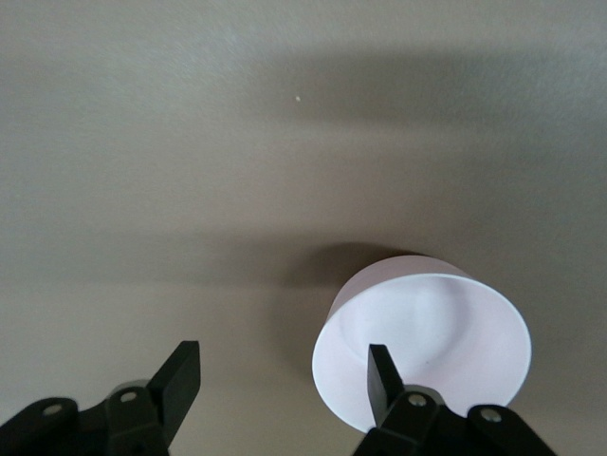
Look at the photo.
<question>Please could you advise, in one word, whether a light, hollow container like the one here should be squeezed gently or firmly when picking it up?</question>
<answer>Gently</answer>
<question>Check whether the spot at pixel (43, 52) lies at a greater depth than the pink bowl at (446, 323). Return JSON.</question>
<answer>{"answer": false}</answer>
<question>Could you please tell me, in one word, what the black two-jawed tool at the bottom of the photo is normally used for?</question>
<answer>Gripping</answer>
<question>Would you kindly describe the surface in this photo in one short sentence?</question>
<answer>It is a plain, greyish-beige surface with soft shadows across it.</answer>
